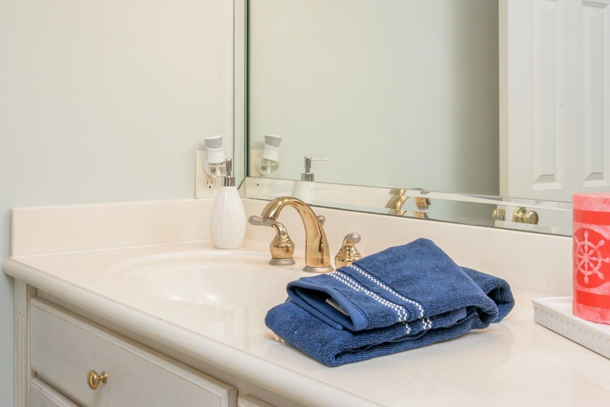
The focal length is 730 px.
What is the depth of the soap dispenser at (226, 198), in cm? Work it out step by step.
Opposite edges: (229, 159), (228, 249)
Actual span ≈ 20.1 cm
Apparent span = √((229 - 228)² + (249 - 159)²) = 90 px
Depth = focal length × actual span / apparent span = 730 × 20.1 / 90 = 163.0 cm
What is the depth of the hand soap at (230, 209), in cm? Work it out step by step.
Opposite edges: (228, 159), (228, 248)
Actual span ≈ 19.9 cm
Apparent span = 248 - 159 = 89 px
Depth = focal length × actual span / apparent span = 730 × 19.9 / 89 = 163.2 cm
